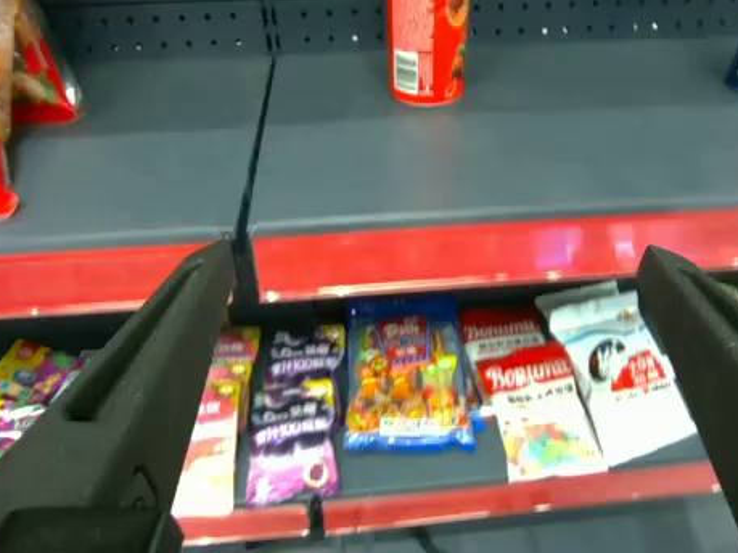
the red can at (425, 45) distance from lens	42.4 cm
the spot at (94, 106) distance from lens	49.2 cm
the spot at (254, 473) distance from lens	64.8 cm
